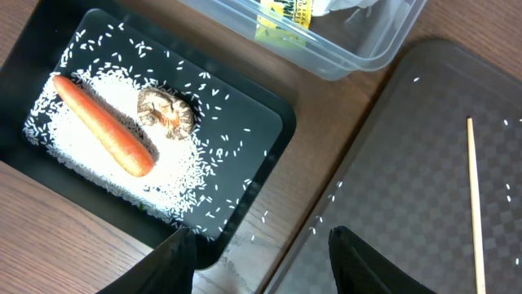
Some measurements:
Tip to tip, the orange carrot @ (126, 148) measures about 13.8cm.
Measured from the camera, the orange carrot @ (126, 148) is 26.1cm away.
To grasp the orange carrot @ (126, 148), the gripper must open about 2.4cm.
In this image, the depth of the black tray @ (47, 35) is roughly 26.9cm.
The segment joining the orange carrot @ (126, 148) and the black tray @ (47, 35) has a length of 14.3cm.
